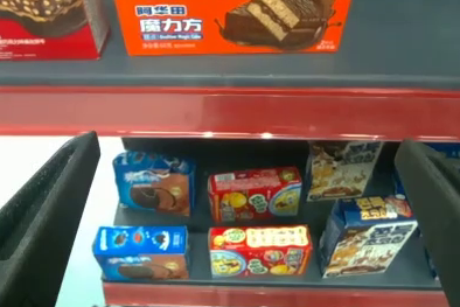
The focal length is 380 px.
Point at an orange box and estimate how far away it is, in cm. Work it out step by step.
Position in the image: (236, 4)
Endpoints: (117, 5), (349, 5)
Span in pixels = 349 - 117 = 232 px
Physical span ≈ 15.6 cm
Depth = focal length · physical span / span in pixels = 380 · 15.6 / 232 = 25.6 cm
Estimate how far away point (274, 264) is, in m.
0.563
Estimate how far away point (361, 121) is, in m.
0.279
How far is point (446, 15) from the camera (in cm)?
33.2
